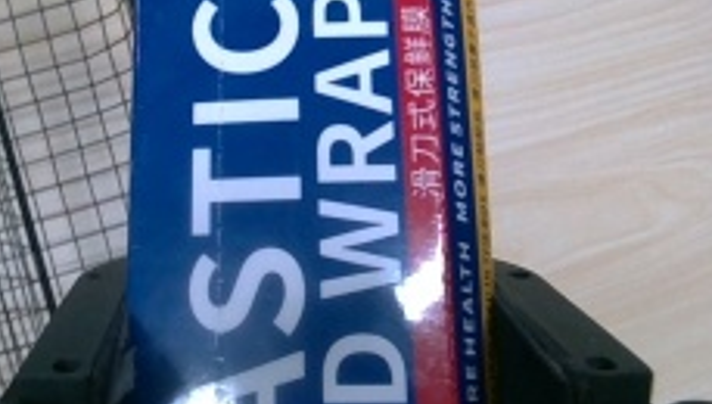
| the box at column 309, row 278 vs pixel column 66, row 29 nearer | The box at column 309, row 278 |
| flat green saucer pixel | Flat green saucer not found |
| dist pixel column 648, row 256 to pixel column 38, row 396 | 37 cm |
